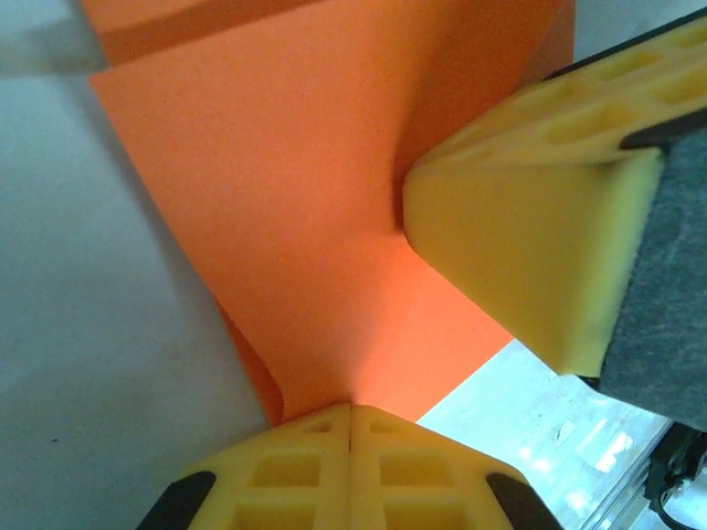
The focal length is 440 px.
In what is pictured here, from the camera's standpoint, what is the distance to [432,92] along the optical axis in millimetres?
76

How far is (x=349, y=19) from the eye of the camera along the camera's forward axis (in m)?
0.063

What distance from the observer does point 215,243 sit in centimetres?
6.3

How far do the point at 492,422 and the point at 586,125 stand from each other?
10.1cm

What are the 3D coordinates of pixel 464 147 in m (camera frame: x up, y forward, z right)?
(0.020, 0.073, 0.020)

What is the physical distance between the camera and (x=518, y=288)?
2.49 inches

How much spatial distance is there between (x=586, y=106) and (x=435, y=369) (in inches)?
2.62

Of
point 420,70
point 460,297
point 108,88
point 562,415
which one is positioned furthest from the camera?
point 562,415

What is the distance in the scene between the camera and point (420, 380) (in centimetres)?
10.4

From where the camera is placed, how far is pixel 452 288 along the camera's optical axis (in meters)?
0.099

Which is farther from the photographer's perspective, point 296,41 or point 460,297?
point 460,297

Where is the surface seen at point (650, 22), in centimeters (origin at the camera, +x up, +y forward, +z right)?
(6.7, 11.7, 8.2)

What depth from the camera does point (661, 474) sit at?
0.957 feet

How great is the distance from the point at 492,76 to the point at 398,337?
55mm

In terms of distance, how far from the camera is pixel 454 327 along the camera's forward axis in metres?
0.105

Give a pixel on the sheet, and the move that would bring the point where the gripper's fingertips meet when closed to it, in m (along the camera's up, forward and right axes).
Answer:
(298,189), offset (0.047, -0.026, -0.008)

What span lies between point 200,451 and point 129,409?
1.6 centimetres

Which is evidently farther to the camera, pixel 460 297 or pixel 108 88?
pixel 460 297
